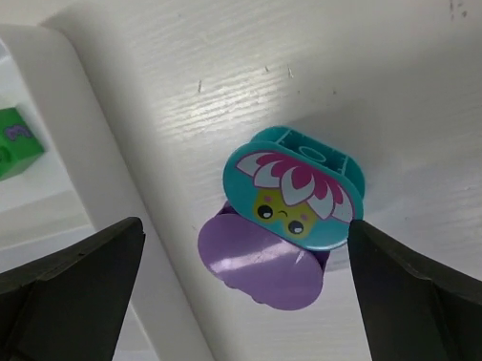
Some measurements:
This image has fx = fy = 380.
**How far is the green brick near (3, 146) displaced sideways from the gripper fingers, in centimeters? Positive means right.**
-13.7

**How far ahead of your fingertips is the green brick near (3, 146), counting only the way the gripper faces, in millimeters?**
65

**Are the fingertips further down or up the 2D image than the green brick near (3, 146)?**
down

